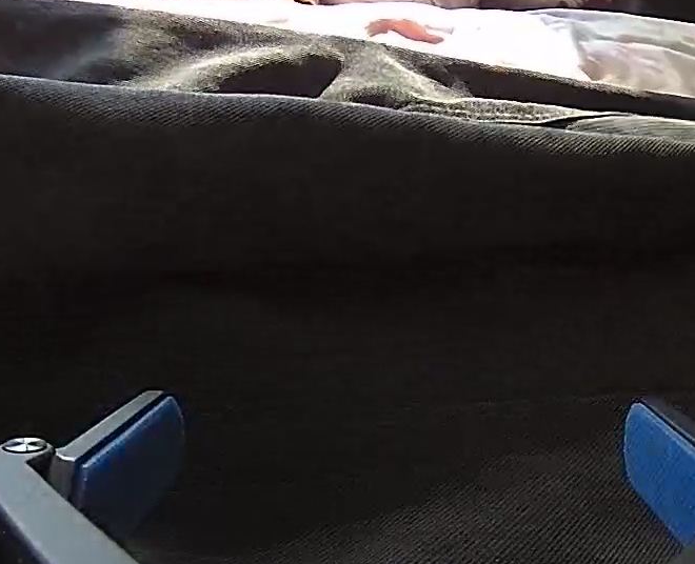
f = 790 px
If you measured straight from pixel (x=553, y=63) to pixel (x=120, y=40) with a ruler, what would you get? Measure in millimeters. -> roughly 312mm
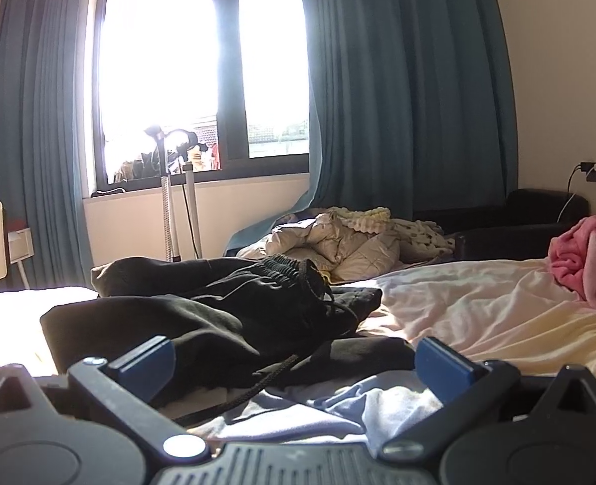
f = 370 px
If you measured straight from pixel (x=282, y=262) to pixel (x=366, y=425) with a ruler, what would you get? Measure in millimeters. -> roughly 313mm
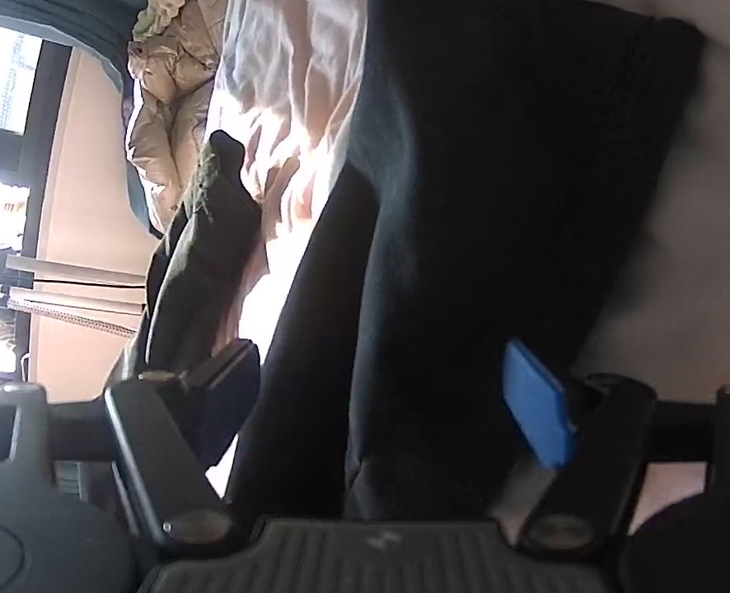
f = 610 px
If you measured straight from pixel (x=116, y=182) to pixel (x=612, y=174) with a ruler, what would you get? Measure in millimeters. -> roughly 1722mm
